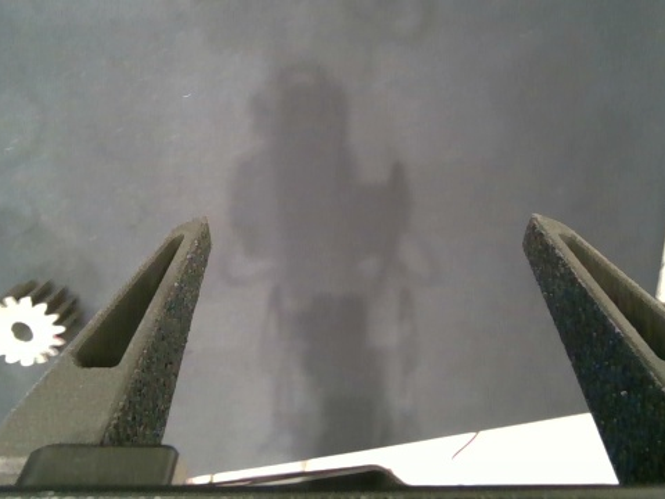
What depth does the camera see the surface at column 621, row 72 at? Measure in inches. Looks like 12.0 in.
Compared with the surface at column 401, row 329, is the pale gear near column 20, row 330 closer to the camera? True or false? true
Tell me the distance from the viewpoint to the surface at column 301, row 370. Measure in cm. Around 35.4 cm.
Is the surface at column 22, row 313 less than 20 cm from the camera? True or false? false
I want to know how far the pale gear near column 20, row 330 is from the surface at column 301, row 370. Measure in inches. The distance is about 7.7 in.
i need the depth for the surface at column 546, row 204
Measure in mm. That's 330 mm.
